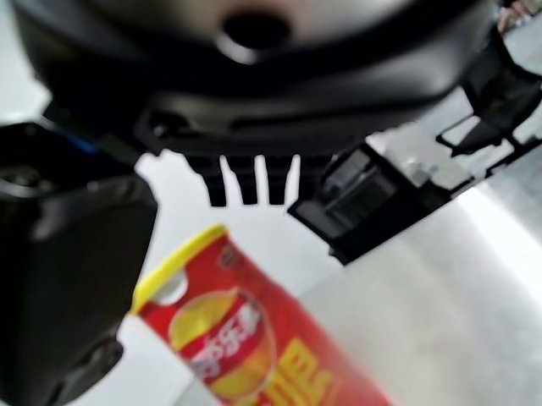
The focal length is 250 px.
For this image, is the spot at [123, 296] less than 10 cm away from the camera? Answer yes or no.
Yes.

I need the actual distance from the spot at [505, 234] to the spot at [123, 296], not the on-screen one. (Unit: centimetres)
31.8 cm.

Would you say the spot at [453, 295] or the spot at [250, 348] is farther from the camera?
The spot at [453, 295].

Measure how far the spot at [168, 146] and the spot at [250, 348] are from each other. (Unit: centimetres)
9.5 cm.

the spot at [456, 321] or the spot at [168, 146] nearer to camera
The spot at [168, 146].

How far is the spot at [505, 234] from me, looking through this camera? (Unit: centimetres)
24.4 cm.

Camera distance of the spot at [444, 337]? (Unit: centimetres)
21.8 cm.

